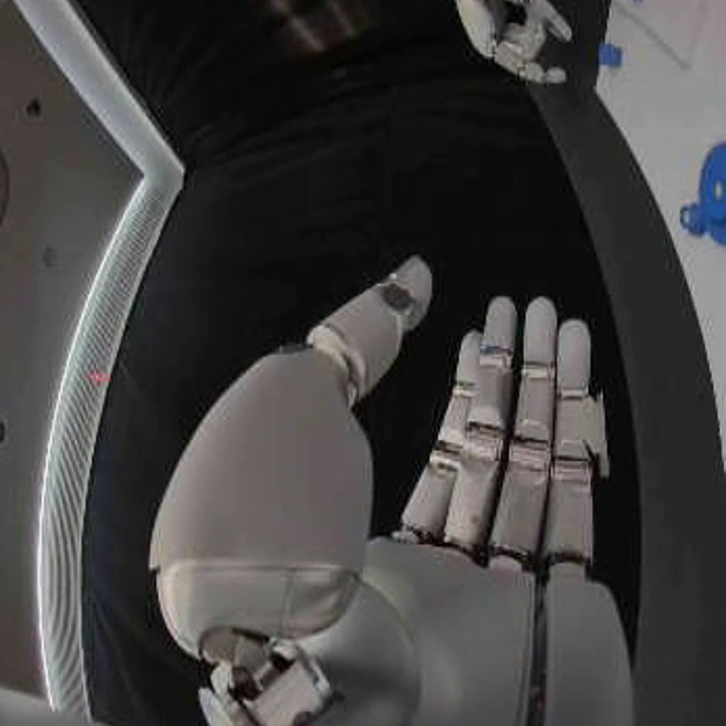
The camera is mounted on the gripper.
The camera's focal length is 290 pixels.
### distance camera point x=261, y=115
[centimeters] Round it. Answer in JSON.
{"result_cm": 131}

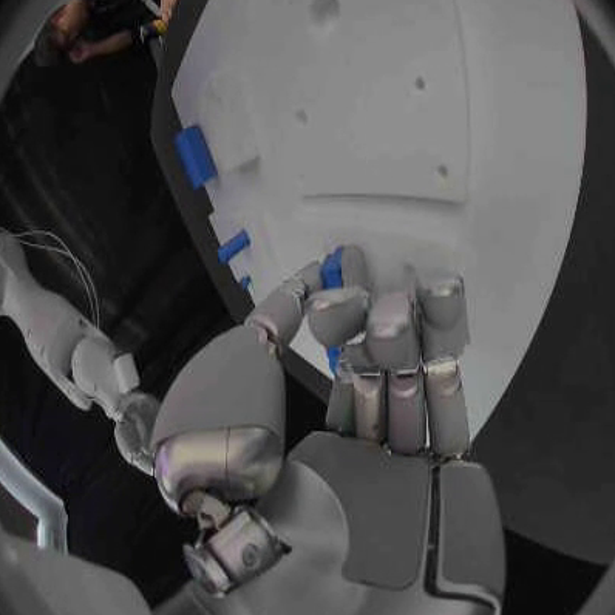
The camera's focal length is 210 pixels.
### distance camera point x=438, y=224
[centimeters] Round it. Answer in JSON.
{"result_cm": 9}

